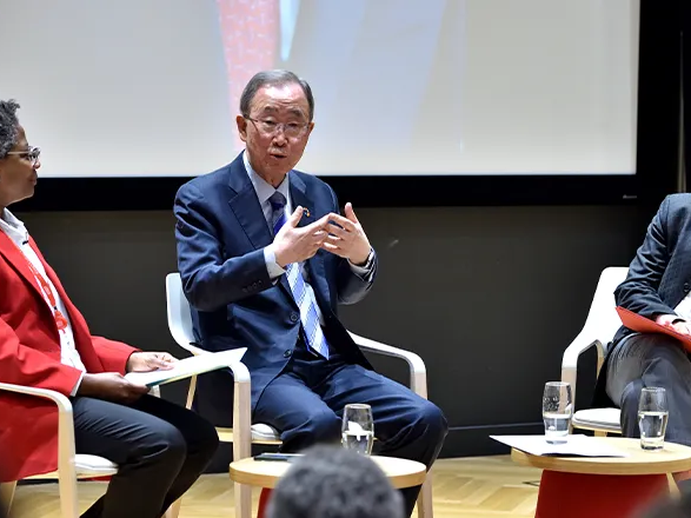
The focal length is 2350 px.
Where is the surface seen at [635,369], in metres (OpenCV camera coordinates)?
(0.83, 0.31, 6.71)

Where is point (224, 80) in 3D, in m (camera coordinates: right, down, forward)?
(-0.45, -0.66, 8.73)

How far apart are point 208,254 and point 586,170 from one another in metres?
3.78

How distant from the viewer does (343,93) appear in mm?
9047

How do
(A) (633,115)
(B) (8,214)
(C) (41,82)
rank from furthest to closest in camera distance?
(A) (633,115), (C) (41,82), (B) (8,214)

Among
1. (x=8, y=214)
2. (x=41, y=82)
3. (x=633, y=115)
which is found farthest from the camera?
(x=633, y=115)

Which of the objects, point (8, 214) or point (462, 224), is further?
point (462, 224)

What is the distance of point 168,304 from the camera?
679cm

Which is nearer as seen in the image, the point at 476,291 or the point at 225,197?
the point at 225,197

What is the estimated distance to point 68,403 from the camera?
524 centimetres

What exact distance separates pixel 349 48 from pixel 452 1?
22.0 inches

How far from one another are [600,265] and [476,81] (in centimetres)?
109

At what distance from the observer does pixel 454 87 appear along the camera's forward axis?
9379mm

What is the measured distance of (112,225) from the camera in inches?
340

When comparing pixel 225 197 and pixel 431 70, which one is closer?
pixel 225 197

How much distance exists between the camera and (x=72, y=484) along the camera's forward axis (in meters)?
5.24

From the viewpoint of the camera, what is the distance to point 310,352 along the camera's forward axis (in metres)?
6.46

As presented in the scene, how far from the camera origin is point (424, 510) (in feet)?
20.9

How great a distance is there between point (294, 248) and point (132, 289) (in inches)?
110

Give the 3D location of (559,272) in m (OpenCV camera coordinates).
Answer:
(0.90, 0.06, 9.93)

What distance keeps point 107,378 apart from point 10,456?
0.40m

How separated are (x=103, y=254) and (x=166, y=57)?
2.50 feet

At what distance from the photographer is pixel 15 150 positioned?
5.77 metres
